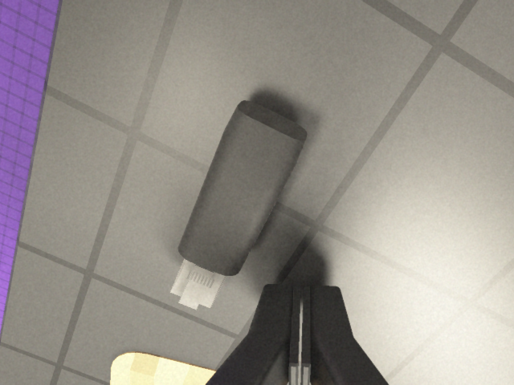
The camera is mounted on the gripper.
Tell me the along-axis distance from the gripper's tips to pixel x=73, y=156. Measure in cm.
0.9 centimeters.
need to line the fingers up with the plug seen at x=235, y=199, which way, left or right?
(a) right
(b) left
b
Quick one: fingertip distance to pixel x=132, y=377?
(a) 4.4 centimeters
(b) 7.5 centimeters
b
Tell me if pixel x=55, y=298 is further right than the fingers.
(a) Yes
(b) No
b
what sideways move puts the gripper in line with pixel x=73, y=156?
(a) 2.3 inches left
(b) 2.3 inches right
a
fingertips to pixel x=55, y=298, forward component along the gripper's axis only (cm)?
0.9 centimeters.
